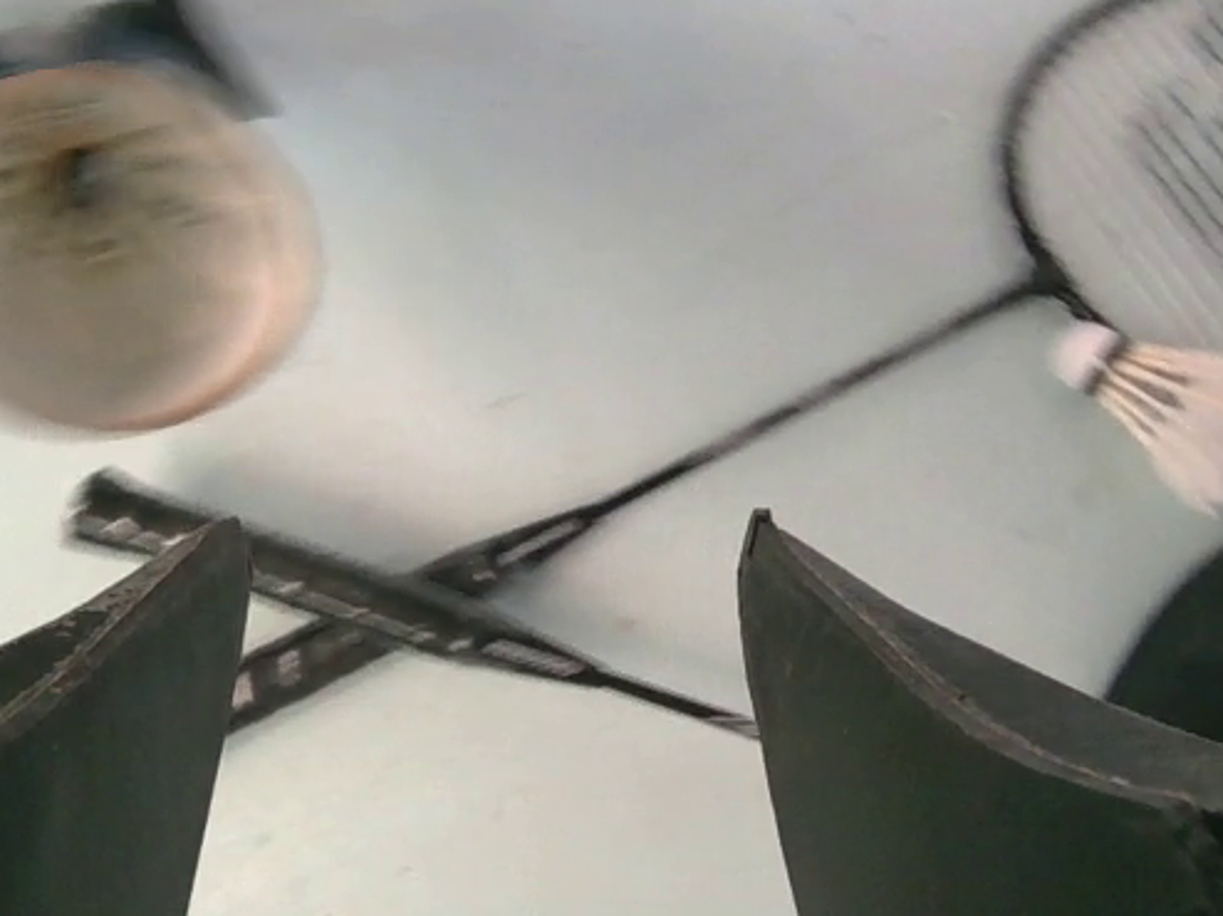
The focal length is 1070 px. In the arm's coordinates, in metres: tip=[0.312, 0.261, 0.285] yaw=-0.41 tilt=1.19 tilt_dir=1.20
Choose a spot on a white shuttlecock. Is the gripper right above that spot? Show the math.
White shuttlecock: at (1204, 402)
Going straight down, the gripper lands at: (546, 671)
Error right in the picture ≈ 0.238 m
Error up in the picture ≈ 0.092 m
Picture right, in the arm's axes = (cos(yaw), sin(yaw)) = (cos(-0.41), sin(-0.41)) = (0.917, -0.399)
Picture up, in the arm's axes = (-sin(yaw), cos(yaw)) = (0.399, 0.917)
Move = error right · picture right + error up · picture up = 0.238 · (0.917, -0.399) + 0.092 · (0.399, 0.917) = (0.255, -0.011) m
Goal = tip + move = (0.312, 0.261) + (0.255, -0.011) = (0.567, 0.250) m
Length of the move = √(0.255² + (-0.011)²) = 0.255 m
Lined up (within 0.02 m)? 0.255 ≥ 0.02, so no
